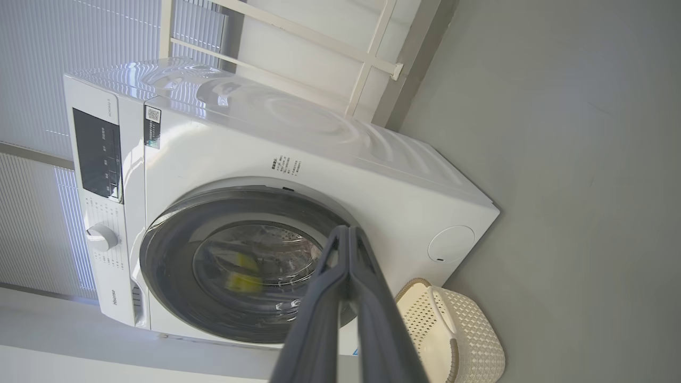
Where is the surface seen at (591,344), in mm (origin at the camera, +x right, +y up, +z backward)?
(348, -214, -339)

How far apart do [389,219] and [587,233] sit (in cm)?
30.4

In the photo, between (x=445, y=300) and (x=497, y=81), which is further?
(x=497, y=81)

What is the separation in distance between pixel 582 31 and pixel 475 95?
278 millimetres

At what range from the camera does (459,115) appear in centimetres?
76.8

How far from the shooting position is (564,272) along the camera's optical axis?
399mm

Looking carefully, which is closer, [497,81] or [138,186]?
[138,186]

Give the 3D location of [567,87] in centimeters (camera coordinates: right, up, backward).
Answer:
(42.1, 18.8, -46.5)

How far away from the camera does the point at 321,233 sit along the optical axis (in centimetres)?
45.5

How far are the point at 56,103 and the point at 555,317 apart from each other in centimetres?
169.3

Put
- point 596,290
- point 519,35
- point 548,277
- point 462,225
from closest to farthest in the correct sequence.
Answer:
point 596,290, point 548,277, point 462,225, point 519,35

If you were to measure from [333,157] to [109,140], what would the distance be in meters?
0.356

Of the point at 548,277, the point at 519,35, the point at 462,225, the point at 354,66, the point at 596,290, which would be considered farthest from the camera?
the point at 354,66

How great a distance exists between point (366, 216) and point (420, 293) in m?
0.243

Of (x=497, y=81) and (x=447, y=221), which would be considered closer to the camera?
(x=447, y=221)

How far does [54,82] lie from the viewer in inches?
37.81

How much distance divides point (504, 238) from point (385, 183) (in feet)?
0.923

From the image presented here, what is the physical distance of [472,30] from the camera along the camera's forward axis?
81.9 cm

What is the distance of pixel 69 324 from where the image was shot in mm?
1415

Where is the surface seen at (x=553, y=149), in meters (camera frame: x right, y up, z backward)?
(0.392, 0.074, -0.467)

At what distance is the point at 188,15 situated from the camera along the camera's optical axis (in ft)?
2.925

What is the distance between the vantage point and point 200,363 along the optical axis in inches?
59.13

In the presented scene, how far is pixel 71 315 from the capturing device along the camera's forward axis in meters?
1.480
